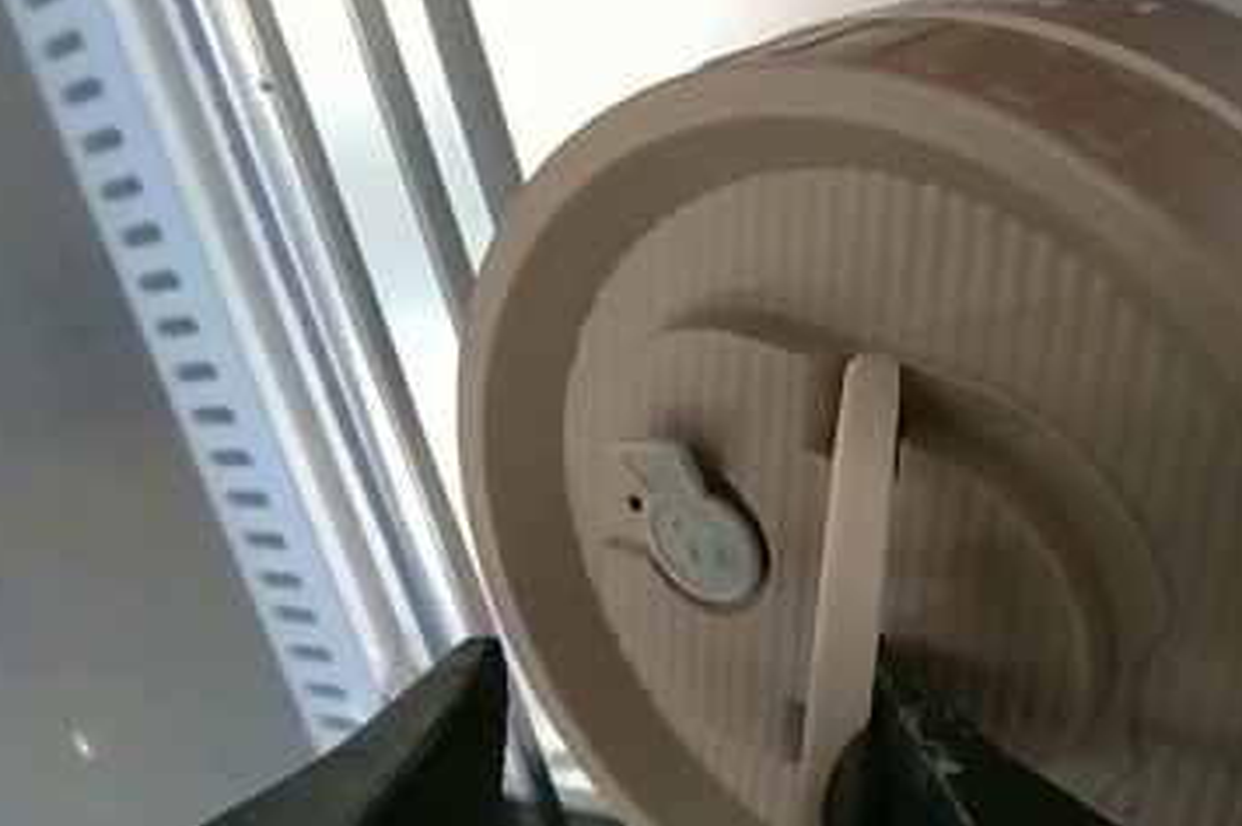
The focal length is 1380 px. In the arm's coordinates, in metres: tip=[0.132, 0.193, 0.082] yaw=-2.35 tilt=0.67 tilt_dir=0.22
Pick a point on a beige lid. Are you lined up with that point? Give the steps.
Beige lid: pixel (1026, 309)
Where the gripper would land, going straight down: (724, 613)
Gap right in the picture: about 0.030 m
Gap up in the picture: about 0.044 m
Picture right, in the arm's axes = (cos(yaw), sin(yaw)) = (cos(-2.35), sin(-2.35)) = (-0.703, -0.711)
Picture up, in the arm's axes = (-sin(yaw), cos(yaw)) = (0.711, -0.703)
Move = gap right * picture right + gap up * picture up = 0.030 * (-0.703, -0.711) + 0.044 * (0.711, -0.703) = (0.010, -0.052) m
New position = tip + move = (0.132, 0.193) + (0.010, -0.052) = (0.142, 0.141) m
Distance to move = sqrt(0.010^2 + (-0.052)^2) = 0.053 m
Lined up (within 0.02 m)? 0.053 >= 0.02, so no
